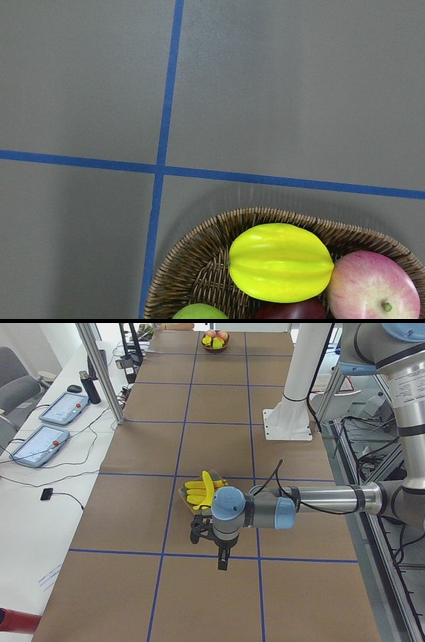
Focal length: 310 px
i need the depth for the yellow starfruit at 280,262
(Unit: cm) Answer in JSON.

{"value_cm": 28.6}

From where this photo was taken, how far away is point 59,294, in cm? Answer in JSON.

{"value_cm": 33.0}

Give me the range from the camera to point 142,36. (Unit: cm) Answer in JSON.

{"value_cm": 36.2}

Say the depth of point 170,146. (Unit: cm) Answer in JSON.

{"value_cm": 35.3}

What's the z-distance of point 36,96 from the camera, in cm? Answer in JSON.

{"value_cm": 34.7}

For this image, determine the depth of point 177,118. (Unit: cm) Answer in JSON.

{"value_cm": 35.6}

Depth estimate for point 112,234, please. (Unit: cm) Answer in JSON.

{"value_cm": 34.0}

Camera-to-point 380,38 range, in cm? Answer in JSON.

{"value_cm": 38.4}

